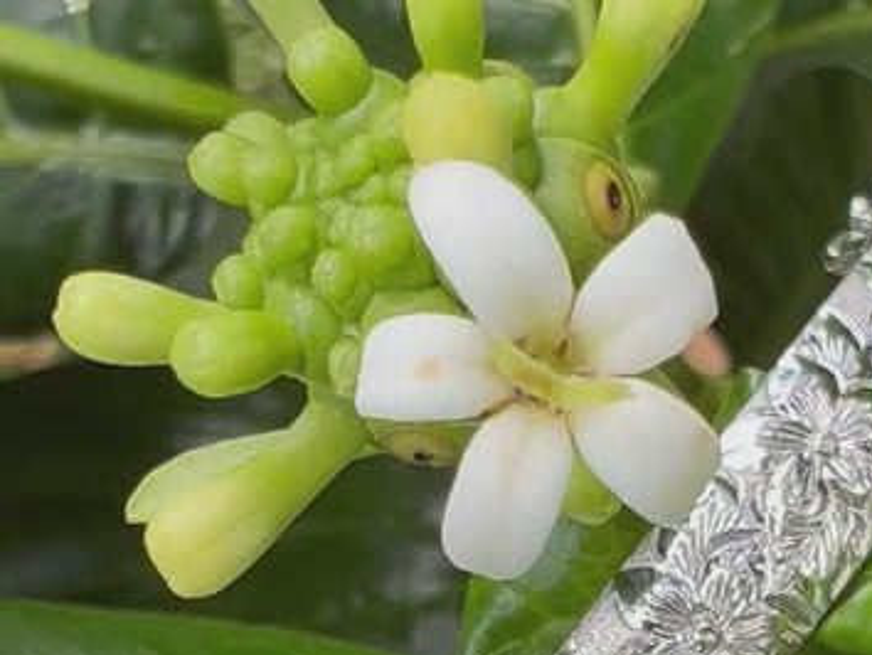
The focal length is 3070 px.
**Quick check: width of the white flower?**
Roughly 0.7 inches.

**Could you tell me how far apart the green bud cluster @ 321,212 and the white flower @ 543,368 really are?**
Roughly 0.6 inches.

